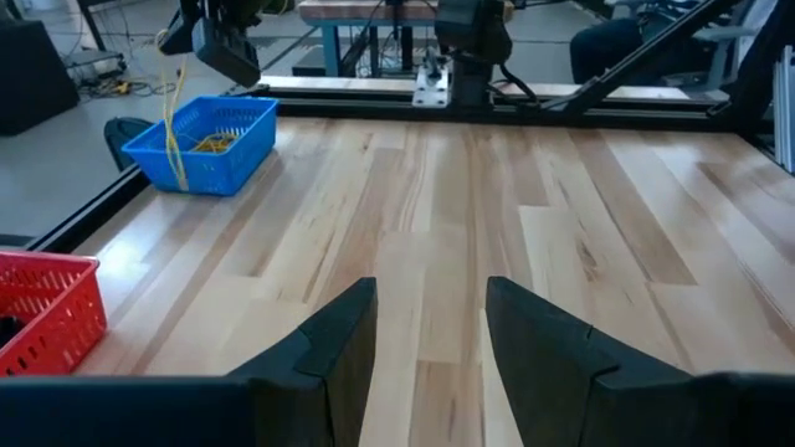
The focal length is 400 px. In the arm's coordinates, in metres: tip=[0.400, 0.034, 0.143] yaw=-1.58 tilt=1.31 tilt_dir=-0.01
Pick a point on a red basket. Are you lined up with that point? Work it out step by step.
Red basket: pixel (40, 353)
Where the gripper would land, going straight down: below the picture
Gap right in the picture ≈ -0.225 m
Gap up in the picture ≈ 0.071 m
Picture right, in the arm's axes = (cos(yaw), sin(yaw)) = (cos(-1.58), sin(-1.58)) = (-0.009, -1.000)
Picture up, in the arm's axes = (-sin(yaw), cos(yaw)) = (1.000, -0.009)
Move = gap right · picture right + gap up · picture up = -0.225 · (-0.009, -1.000) + 0.071 · (1.000, -0.009) = (0.073, 0.224) m
Goal = tip + move = (0.400, 0.034) + (0.073, 0.224) = (0.473, 0.258) m
Length of the move = √(0.073² + 0.224²) = 0.236 m
Lined up (within 0.02 m)? 0.236 ≥ 0.02, so no
